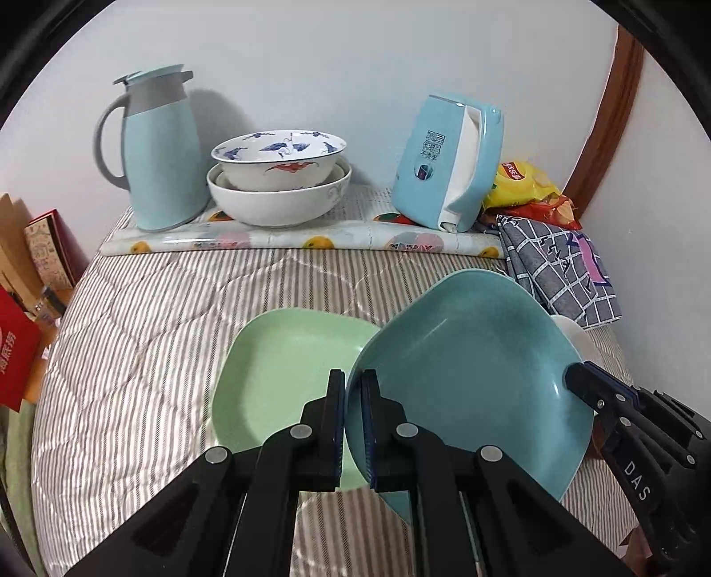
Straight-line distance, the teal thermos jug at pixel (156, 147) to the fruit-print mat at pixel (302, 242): 240 mm.
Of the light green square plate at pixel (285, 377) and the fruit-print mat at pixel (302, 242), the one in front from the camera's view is the light green square plate.
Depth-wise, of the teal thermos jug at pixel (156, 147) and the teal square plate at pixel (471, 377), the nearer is the teal square plate.
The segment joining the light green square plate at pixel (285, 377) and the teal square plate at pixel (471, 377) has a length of 147 mm.
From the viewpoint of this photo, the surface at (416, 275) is 328 mm away.
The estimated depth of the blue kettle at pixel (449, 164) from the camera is 305 mm.
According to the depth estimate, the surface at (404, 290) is 311 mm from the camera.
